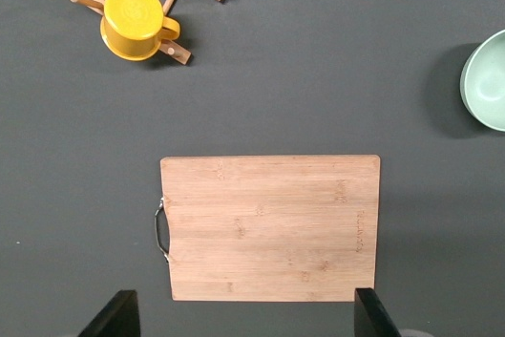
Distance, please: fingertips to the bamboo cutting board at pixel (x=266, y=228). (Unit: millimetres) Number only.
416
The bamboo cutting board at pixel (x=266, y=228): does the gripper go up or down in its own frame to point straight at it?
down
